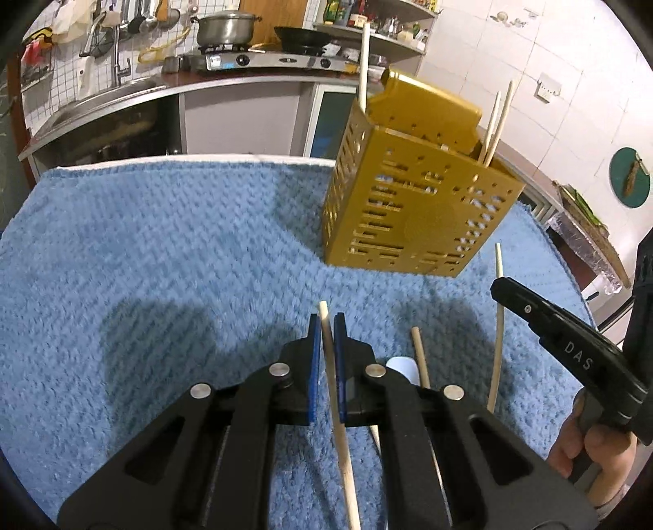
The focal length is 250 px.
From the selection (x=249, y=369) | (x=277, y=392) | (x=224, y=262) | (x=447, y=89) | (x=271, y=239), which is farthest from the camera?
(x=447, y=89)

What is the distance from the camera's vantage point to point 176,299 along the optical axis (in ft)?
0.55

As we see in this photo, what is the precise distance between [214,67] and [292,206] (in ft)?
2.61

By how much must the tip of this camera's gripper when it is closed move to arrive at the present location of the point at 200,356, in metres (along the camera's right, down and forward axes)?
(-0.084, 0.030, 0.015)

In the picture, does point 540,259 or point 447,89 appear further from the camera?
point 447,89

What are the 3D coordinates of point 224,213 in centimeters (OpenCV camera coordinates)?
(-10.1, -4.6, 23.5)

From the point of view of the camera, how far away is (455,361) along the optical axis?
0.603 feet

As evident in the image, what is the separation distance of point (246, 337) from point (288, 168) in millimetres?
224

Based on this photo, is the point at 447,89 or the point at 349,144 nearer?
the point at 349,144

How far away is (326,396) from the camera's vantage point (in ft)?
0.48

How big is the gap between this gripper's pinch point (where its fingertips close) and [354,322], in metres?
0.07

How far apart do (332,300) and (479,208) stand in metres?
0.14

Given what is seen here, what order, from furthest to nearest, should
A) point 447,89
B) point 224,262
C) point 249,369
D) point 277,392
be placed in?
point 447,89 → point 224,262 → point 249,369 → point 277,392

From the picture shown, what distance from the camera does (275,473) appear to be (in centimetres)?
10.8

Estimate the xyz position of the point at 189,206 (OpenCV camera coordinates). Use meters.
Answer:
(-0.141, -0.055, 0.231)

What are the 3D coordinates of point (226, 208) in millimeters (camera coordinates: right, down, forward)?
(-101, -52, 240)

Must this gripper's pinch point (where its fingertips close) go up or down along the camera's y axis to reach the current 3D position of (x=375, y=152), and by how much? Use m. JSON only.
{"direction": "up", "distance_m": 0.101}

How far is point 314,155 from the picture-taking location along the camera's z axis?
4.120ft

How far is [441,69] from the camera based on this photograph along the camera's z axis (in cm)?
114.9

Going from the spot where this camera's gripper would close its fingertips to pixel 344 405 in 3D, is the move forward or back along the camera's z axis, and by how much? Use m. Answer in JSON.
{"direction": "back", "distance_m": 0.063}

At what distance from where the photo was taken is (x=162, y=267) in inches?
7.08

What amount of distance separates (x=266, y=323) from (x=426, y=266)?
158 mm

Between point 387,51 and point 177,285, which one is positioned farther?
point 387,51

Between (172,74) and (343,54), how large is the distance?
3.562 ft

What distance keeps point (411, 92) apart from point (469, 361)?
0.24 meters

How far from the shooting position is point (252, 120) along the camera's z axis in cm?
91.8

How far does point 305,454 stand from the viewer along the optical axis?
0.395ft
